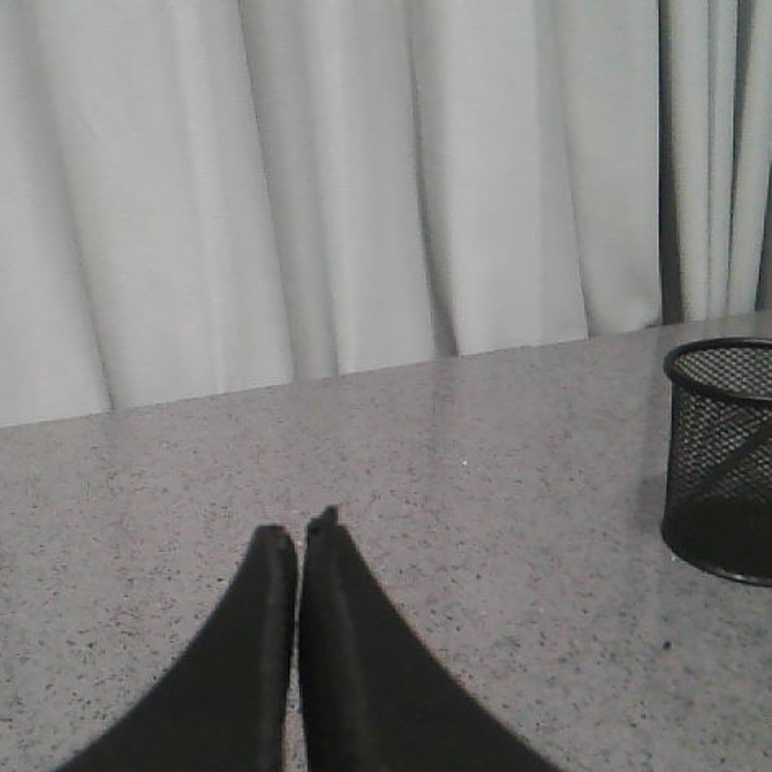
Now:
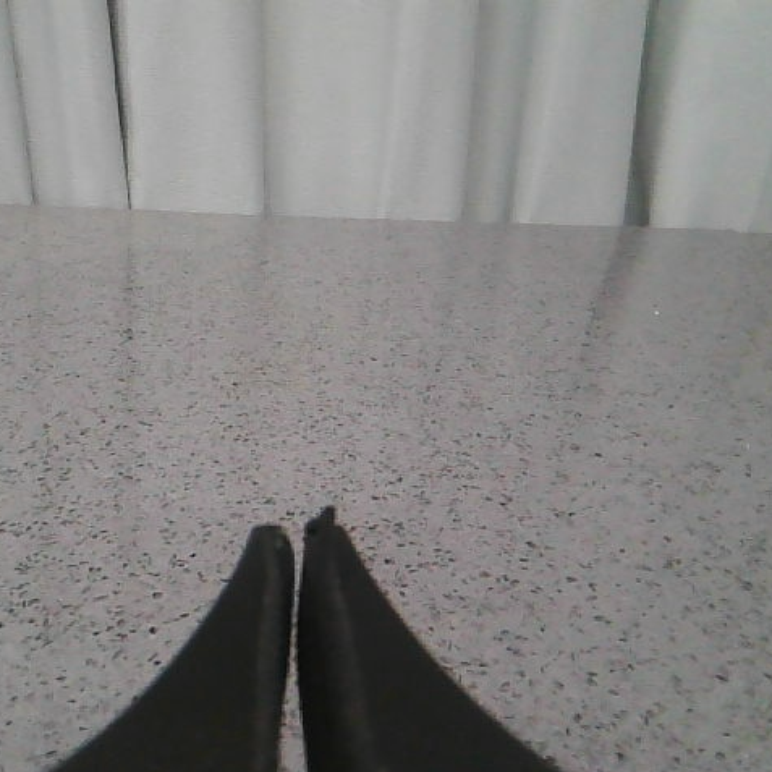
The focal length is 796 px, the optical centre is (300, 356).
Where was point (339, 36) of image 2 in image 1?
[149, 243]
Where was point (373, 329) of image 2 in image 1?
[219, 535]
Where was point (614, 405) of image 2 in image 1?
[433, 579]
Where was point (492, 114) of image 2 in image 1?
[302, 282]
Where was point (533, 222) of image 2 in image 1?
[357, 370]
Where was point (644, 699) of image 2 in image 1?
out of view
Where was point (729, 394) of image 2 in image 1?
[527, 542]
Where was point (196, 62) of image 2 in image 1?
[18, 289]
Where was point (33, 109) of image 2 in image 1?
out of view
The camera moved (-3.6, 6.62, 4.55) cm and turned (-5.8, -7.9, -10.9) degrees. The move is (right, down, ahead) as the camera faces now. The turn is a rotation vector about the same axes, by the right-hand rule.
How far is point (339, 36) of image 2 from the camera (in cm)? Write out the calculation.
Match in image 1: (149, 243)
Lens distortion: small
With the camera's turn undone = (149, 243) rotated by (5.8, 7.9, 10.9) degrees = (290, 145)
Parallax in y = 145 − 36 = 109 px
Pixels from centre = 145 − 356 = -211 px
Depth = (focal length × move down − pixels from centre × move ahead) ÷ parallax = (796 × 6.62 − (-211) × 4.55) ÷ 109 = (5269.52 − (-960.05)) ÷ 109 = 6229.57 ÷ 109 = 57.2 cm
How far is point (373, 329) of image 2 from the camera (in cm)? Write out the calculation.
Match in image 1: (219, 535)
Lens distortion: small
With the camera's turn undone = (219, 535) rotated by (5.8, 7.9, 10.9) degrees = (305, 444)
Parallax in y = 444 − 329 = 115 px
Pixels from centre = 444 − 356 = 88 px
Depth = (focal length × move down − pixels from centre × move ahead) ÷ parallax = (796 × 6.62 − 88 × 4.55) ÷ 115 = (5269.52 − 400.4) ÷ 115 = 4869.12 ÷ 115 = 42.3 cm
